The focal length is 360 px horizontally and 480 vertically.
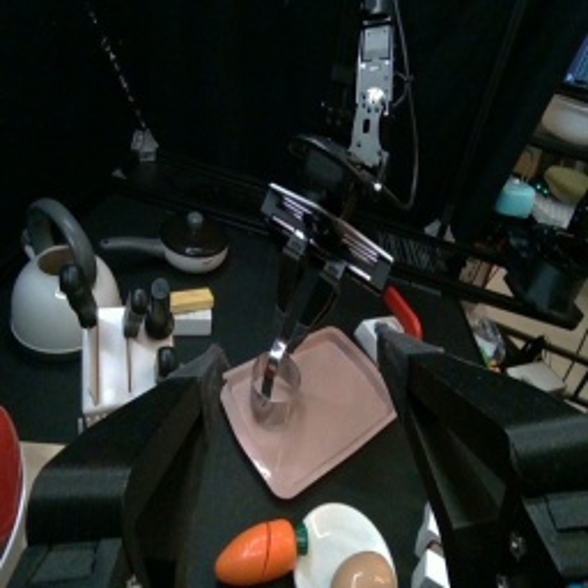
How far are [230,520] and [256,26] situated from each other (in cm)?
80.8

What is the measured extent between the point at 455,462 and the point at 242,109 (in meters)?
0.943

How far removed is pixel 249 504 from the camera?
1.324 feet

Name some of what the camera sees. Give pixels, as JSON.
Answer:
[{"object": "clear cup", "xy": [276, 382]}, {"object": "kettle", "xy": [51, 276]}, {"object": "plate", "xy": [320, 426]}]

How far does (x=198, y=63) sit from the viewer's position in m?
0.893

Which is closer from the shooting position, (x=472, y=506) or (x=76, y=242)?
(x=472, y=506)

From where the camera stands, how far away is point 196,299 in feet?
1.842

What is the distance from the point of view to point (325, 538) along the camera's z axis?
371 mm

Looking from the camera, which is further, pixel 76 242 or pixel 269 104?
pixel 269 104

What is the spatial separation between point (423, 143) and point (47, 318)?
853mm

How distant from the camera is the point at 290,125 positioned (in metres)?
0.931

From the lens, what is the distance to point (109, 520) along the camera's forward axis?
59 millimetres

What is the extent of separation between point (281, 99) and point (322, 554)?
2.597 ft

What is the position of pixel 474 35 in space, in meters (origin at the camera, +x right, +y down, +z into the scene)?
(0.410, -0.449, 0.816)

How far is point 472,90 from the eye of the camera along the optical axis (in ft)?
2.826

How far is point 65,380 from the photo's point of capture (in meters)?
0.466

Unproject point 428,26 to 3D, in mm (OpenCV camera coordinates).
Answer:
(303, -463, 813)
